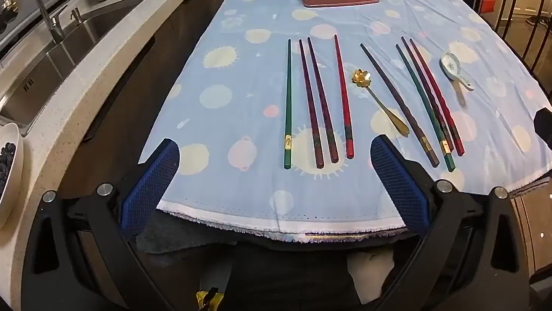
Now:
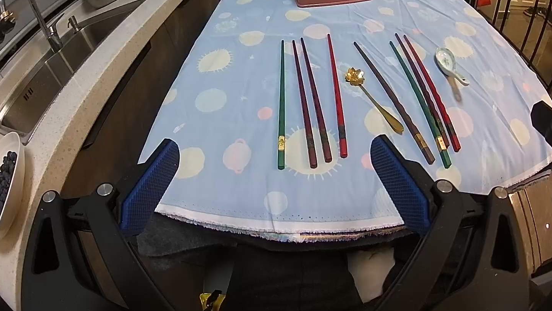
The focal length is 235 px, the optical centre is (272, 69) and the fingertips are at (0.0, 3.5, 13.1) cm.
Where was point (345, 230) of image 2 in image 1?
[350, 230]
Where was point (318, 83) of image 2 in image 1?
[325, 83]
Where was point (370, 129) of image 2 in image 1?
[376, 131]
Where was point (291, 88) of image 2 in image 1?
[297, 86]
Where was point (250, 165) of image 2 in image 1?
[256, 163]
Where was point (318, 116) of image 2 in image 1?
[325, 116]
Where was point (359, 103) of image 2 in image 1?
[366, 104]
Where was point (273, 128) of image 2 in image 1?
[279, 126]
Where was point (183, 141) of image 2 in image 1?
[187, 137]
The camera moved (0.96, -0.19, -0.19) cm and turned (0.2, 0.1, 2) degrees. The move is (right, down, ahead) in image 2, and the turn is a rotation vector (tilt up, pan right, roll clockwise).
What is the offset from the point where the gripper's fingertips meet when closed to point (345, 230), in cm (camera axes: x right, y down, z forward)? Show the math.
Same point in image 1: (350, 230)
Lens distortion: too large to triangulate
Depth ~ 16.8 cm
Right of the camera ~ 6.5 cm
Down from the camera ~ 14.5 cm
From the fingertips = (right, down, depth) - fingertips = (6.5, 14.5, 16.8) - (0.0, 3.5, 13.1) = (6.5, 11.0, 3.7) cm
Would closing now pinch that exact spot? no
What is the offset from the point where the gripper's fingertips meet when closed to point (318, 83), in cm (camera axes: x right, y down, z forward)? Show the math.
Same point in image 1: (325, 83)
Lens distortion: small
Without the rotation = (325, 83) rotated by (-0.2, -0.1, -2) degrees = (325, 82)
Disparity in x = 325 - 318 = 7 px, too small to triangulate
Depth ~ 32.2 cm
Right of the camera = (x - centre x) * depth / focal length = (318 - 272) * 32.2 / 235 = 6.3 cm
Down from the camera = (y - centre y) * depth / focal length = (83 - 69) * 32.2 / 235 = 1.9 cm
From the fingertips = (right, down, depth) - fingertips = (6.3, 1.9, 32.2) - (0.0, 3.5, 13.1) = (6.3, -1.6, 19.1) cm
Would closing now pinch that exact spot? no
